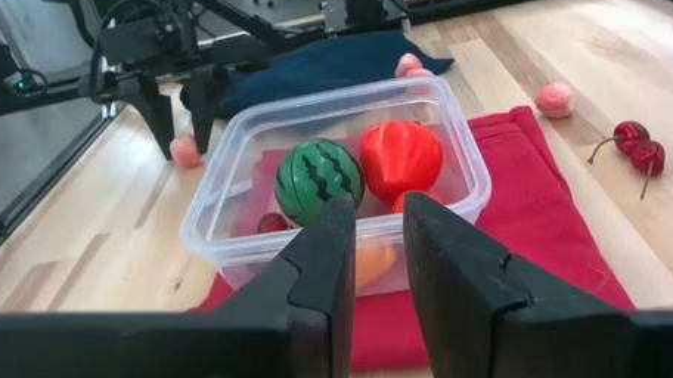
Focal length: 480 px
<question>Verify: TCP axis passes within 1 inch of the green striped toy melon seen at (321, 170).</question>
<answer>no</answer>
<question>How far back from the lens is the green striped toy melon seen at (321, 170) (inches)?</question>
<answer>12.2 inches</answer>
<question>How much approach distance remains between the fingertips and the red fruit seen at (632, 133) (inches)?</question>
<answer>8.7 inches</answer>
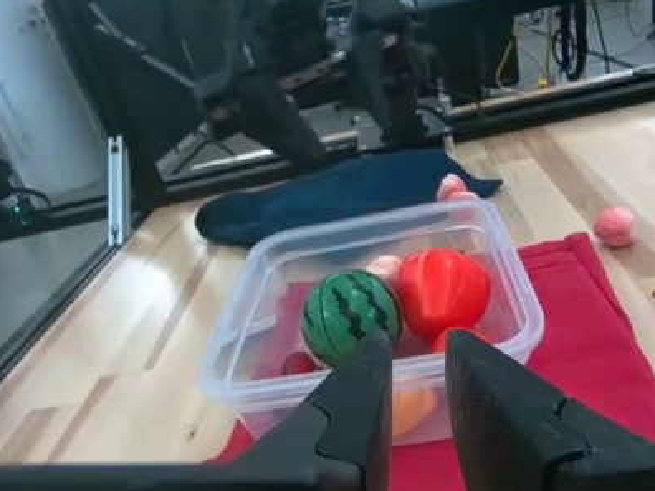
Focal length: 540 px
<question>Verify: TCP axis passes within 2 inches of the red toy fruit seen at (440, 280).</question>
<answer>no</answer>
<question>How far back from the lens is the red toy fruit seen at (440, 280) (inches)?</question>
<answer>12.8 inches</answer>
<question>How much approach distance remains between the fingertips and the green striped toy melon seen at (353, 311) (inches)?</question>
<answer>7.2 inches</answer>
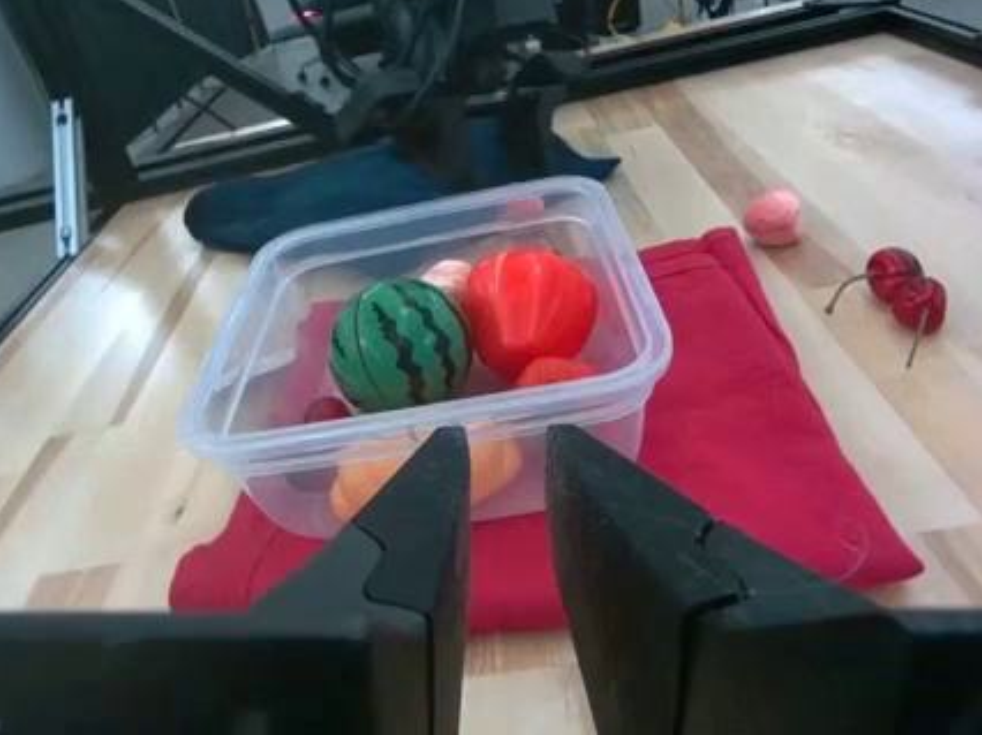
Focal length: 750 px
<question>Verify: TCP axis passes within 0.83 inches of the red toy fruit seen at (529, 289).</question>
<answer>no</answer>
<question>How far back from the lens is the green striped toy melon seen at (399, 335) (inches)?</question>
<answer>11.9 inches</answer>
<question>How much approach distance remains between the fingertips and the red toy fruit seen at (529, 289) (inches)?</question>
<answer>8.2 inches</answer>
